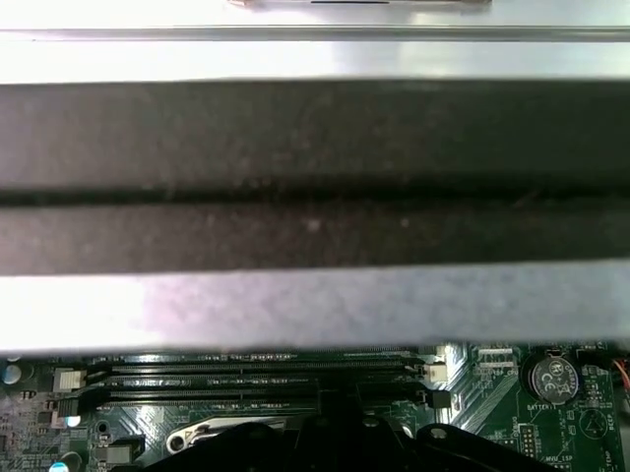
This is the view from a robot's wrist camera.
From this vantage point, how far off is point 66,249? ~1.0 inches.
Report the depth value at point 392,301. ~1.0 inches.
Find the distance between point 223,378 and the camera. ~6.5 inches.
Which is the more faraway one, point 47,233 or point 572,48? Point 572,48.
How far from point 223,378 is point 535,290? ~6.3 inches.
